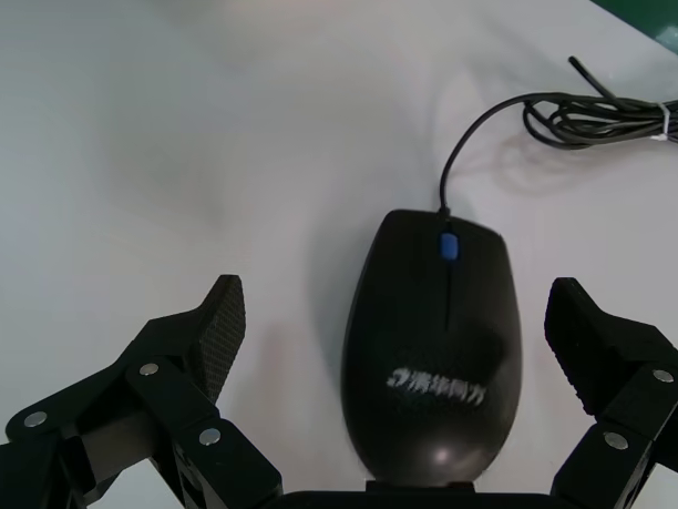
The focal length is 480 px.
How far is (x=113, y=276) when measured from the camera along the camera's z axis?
0.196 m

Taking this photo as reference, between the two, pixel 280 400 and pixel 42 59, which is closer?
pixel 280 400

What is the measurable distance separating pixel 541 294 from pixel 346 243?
9.2 centimetres

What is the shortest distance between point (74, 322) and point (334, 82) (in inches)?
6.70

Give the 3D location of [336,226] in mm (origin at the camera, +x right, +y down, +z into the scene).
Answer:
(-1, -12, 220)

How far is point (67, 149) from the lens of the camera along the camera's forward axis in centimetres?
22.3

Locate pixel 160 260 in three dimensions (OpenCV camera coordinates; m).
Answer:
(-0.073, 0.002, 0.202)

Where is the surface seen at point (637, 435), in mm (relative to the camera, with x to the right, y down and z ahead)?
(50, 30, 77)

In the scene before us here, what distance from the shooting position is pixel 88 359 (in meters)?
0.180

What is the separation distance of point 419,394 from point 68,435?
0.327 ft

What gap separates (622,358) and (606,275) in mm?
138

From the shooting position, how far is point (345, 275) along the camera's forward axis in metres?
0.209

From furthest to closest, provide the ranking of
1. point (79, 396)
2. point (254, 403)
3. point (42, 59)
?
point (42, 59) > point (254, 403) > point (79, 396)

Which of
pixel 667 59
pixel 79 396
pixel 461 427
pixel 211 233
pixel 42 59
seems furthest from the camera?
pixel 667 59

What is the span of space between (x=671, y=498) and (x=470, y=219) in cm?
14.1

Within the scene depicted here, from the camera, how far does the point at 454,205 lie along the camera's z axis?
23.5 cm

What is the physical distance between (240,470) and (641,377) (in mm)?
78

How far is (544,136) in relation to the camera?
0.238m

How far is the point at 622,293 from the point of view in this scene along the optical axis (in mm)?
219

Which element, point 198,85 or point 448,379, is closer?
point 448,379

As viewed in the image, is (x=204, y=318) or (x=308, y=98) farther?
(x=308, y=98)

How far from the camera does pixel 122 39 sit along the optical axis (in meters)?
0.258

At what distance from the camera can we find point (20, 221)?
20.2cm
